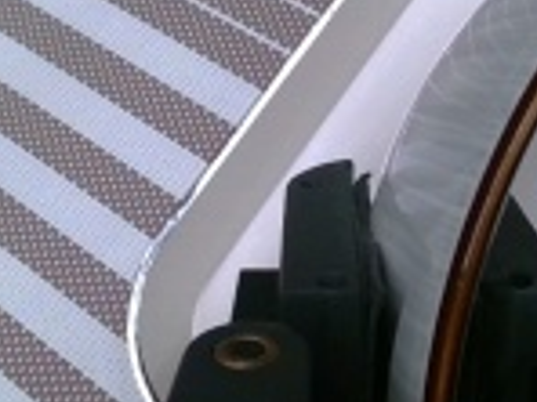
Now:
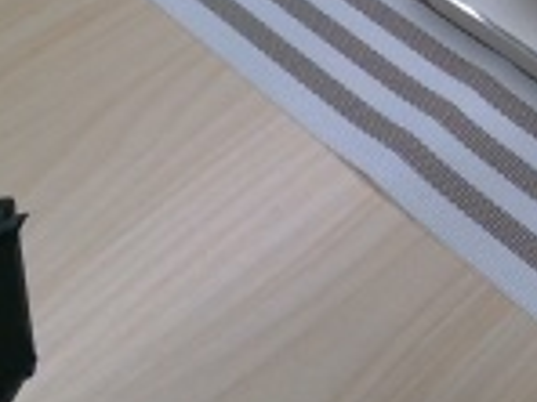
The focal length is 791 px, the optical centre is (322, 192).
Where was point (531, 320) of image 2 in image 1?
out of view
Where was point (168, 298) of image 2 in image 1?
out of view
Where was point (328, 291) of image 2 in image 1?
out of view
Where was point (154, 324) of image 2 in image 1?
out of view
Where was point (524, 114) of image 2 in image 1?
out of view
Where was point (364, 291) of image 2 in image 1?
out of view
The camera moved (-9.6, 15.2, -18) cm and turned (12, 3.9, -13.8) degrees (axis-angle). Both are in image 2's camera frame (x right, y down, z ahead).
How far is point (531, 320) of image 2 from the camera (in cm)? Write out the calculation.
Same point in image 1: out of view, so can't triangulate
Depth ≈ 26.2 cm
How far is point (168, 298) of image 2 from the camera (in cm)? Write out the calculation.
Same point in image 1: out of view, so can't triangulate
Depth ≈ 26.6 cm
